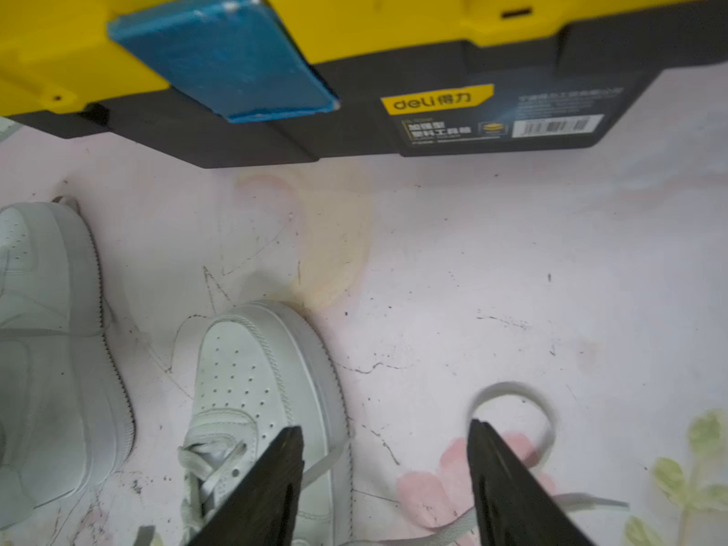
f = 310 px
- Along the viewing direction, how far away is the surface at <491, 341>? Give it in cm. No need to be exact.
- 20 cm
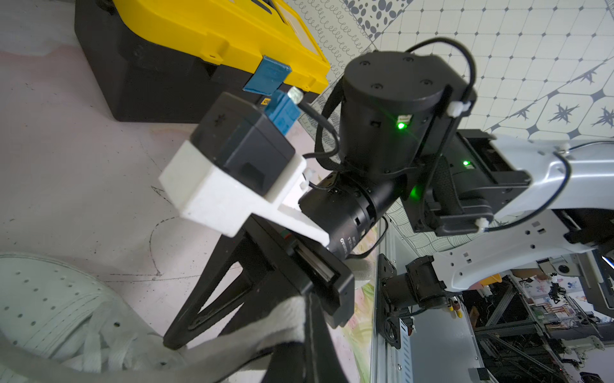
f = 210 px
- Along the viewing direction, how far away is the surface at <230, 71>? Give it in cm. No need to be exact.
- 27 cm
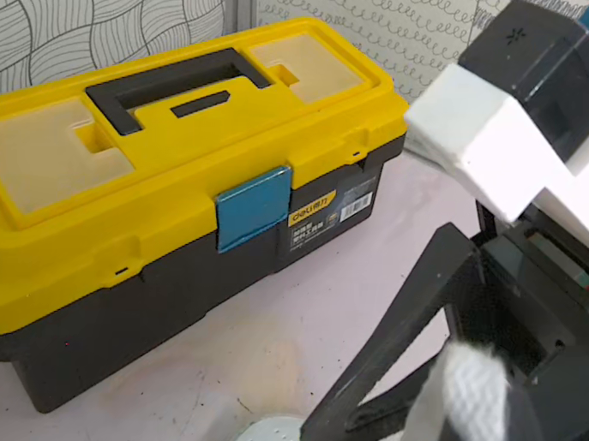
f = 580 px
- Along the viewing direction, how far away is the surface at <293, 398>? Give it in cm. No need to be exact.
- 56 cm
